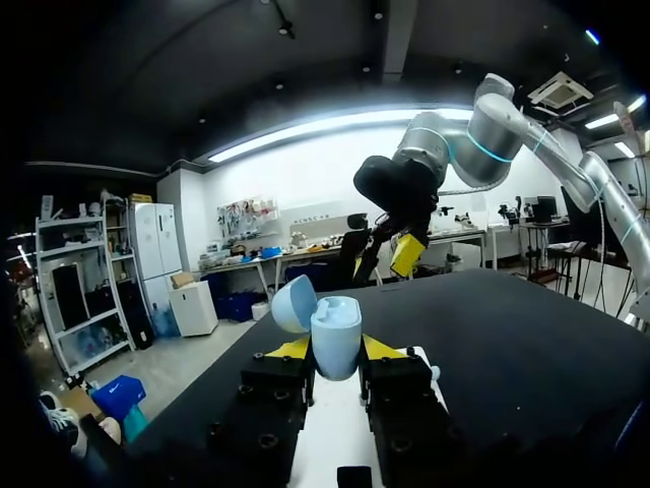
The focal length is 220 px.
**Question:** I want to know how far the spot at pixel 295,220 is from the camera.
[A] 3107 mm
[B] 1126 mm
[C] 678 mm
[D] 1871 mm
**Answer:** A

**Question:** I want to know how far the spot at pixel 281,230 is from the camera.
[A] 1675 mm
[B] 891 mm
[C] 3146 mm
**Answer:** C

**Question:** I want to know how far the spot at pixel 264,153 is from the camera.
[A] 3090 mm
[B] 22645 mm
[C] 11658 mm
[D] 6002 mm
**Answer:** A

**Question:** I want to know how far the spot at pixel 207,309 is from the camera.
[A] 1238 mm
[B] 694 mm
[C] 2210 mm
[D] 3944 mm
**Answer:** C

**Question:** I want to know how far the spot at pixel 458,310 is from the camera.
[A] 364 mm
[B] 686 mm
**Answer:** A

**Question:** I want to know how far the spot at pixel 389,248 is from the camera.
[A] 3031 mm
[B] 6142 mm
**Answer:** A

